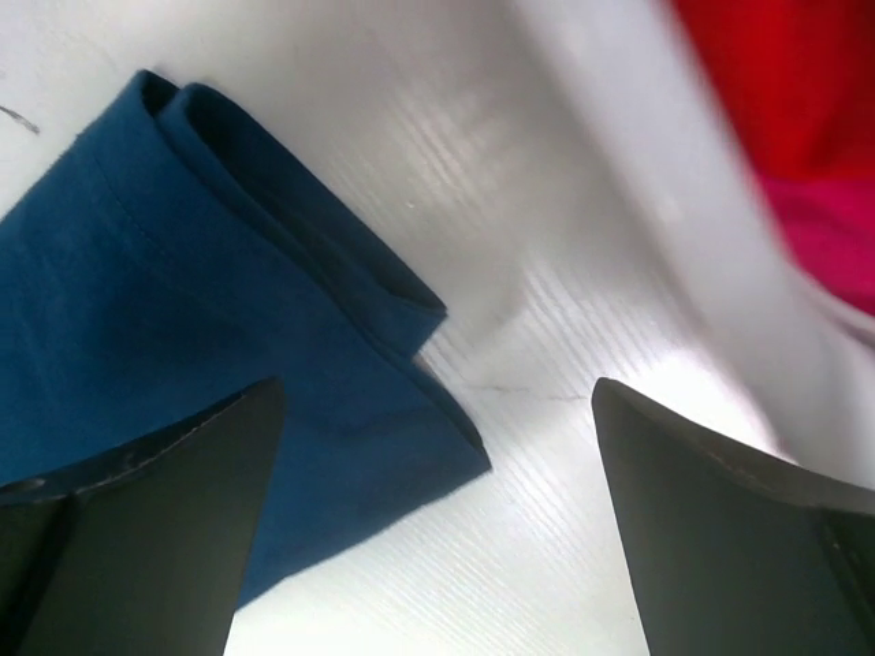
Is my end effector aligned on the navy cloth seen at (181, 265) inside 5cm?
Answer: no
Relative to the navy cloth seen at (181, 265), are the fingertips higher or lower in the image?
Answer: lower
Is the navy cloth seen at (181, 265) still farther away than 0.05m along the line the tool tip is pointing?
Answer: no
